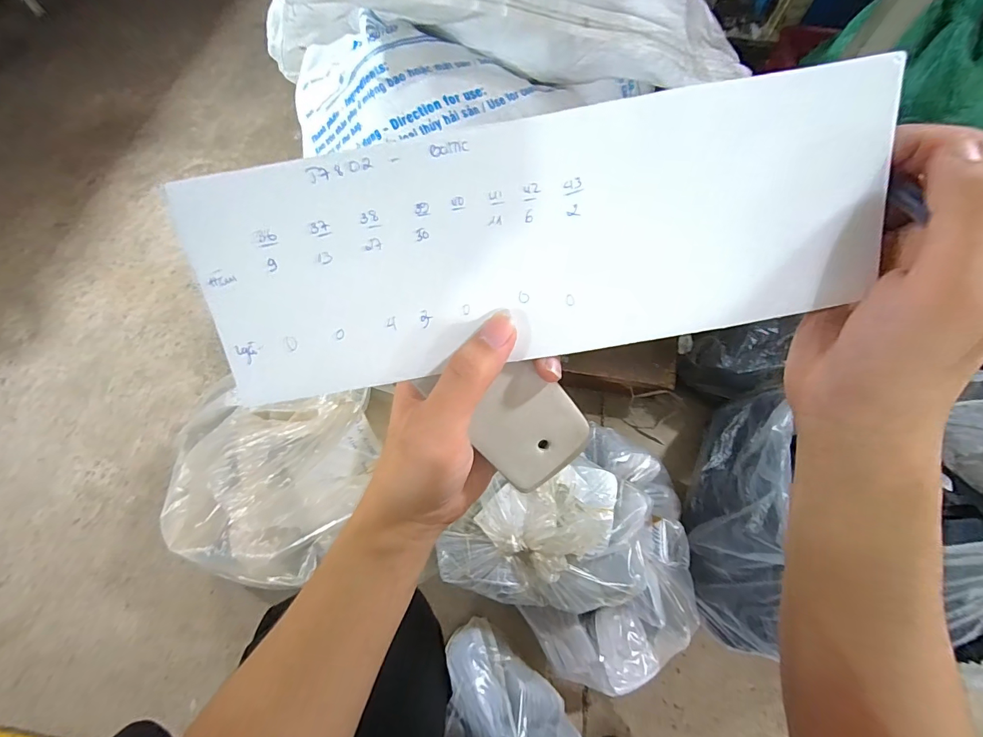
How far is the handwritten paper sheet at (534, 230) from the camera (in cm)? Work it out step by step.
Edge pixels: (201, 296), (891, 169)
Real span ≈ 30.1 cm
Apparent span = √((891 - 201)² + (296 - 169)²) = 702 px
Focal length ≈ 420 px
Depth = focal length · real span / apparent span = 420 · 30.1 / 702 = 18.0 cm
